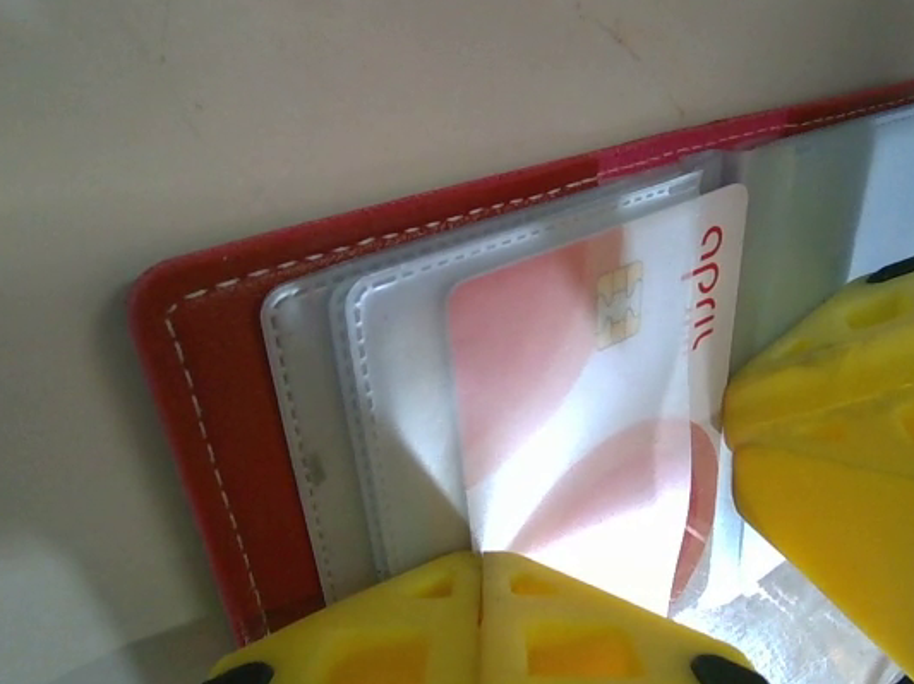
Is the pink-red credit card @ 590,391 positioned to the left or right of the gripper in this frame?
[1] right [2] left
[1] right
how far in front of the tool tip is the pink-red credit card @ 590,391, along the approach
1.3 centimetres.
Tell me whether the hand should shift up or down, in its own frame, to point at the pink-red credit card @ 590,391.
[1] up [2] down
[1] up
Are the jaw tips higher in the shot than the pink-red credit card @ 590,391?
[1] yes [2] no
[2] no
